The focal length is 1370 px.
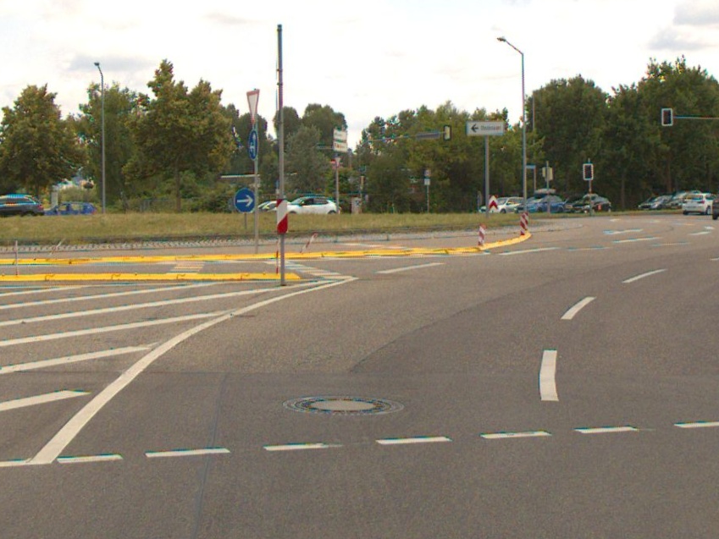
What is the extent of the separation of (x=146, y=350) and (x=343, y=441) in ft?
15.3

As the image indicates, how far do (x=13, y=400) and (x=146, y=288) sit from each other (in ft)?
33.1

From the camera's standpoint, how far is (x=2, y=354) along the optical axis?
12.2 meters

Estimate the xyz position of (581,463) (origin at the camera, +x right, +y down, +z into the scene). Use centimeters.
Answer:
(125, 104, 775)

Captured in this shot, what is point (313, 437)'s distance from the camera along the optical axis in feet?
27.6

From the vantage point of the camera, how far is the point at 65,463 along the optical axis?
749 centimetres

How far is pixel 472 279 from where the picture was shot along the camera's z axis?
21.7 m

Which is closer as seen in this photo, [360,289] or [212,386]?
[212,386]

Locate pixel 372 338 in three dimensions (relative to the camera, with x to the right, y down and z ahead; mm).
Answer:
(131, 651, 13795)

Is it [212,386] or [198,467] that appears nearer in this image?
[198,467]

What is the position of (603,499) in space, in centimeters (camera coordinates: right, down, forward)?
(120, 108, 681)

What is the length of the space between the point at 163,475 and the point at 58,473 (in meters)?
0.58

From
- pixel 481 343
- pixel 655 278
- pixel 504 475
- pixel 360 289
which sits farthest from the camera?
pixel 655 278

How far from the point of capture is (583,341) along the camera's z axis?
13.7 m

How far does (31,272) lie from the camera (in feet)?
76.3

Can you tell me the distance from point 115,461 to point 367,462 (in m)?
1.39

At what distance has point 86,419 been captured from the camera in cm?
889

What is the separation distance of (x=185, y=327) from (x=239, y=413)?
5588 millimetres

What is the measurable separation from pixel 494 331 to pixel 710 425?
561 centimetres

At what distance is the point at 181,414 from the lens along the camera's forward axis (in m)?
9.10

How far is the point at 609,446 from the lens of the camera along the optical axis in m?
8.28

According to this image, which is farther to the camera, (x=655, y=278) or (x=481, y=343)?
(x=655, y=278)

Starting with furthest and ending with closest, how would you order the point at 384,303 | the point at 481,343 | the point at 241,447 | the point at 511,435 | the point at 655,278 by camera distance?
the point at 655,278
the point at 384,303
the point at 481,343
the point at 511,435
the point at 241,447
